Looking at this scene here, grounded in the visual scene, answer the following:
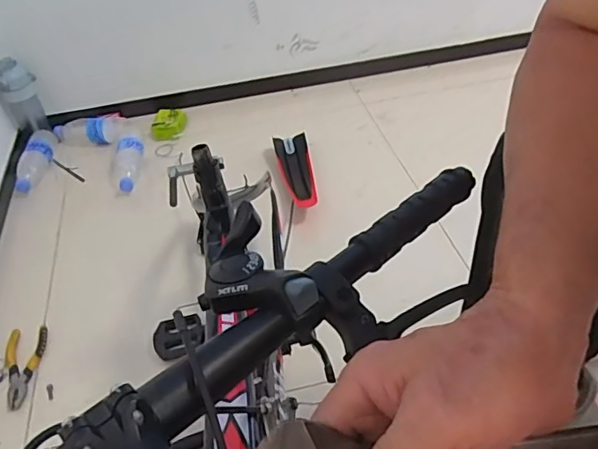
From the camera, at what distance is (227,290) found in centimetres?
30.9

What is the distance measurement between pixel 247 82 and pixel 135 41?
2.289 feet

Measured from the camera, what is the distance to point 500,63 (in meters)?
1.493

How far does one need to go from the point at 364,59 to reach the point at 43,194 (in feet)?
3.060

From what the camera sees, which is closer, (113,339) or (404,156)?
(113,339)

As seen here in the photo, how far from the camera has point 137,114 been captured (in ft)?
4.678

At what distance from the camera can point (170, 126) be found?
1.384 meters

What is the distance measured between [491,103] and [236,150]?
665 millimetres

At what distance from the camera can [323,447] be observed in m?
0.252

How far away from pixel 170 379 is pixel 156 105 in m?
1.288

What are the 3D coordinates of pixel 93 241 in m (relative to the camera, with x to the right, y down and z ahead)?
(-0.437, 0.037, 1.120)

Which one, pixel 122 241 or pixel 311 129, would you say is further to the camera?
pixel 311 129

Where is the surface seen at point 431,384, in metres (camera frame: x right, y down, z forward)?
(0.055, 0.067, 0.223)

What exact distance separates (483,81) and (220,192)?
110.2 cm

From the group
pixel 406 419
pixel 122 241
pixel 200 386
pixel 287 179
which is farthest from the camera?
pixel 287 179

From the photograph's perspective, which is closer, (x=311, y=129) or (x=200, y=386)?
(x=200, y=386)

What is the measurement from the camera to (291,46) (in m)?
1.463

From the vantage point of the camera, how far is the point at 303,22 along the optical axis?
56.71 inches

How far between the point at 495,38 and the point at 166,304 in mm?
1180

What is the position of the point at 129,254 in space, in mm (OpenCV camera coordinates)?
(-355, 62, 1101)

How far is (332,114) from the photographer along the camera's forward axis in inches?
56.66

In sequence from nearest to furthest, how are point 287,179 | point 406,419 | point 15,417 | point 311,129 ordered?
point 406,419, point 15,417, point 287,179, point 311,129

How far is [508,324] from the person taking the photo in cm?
23.7
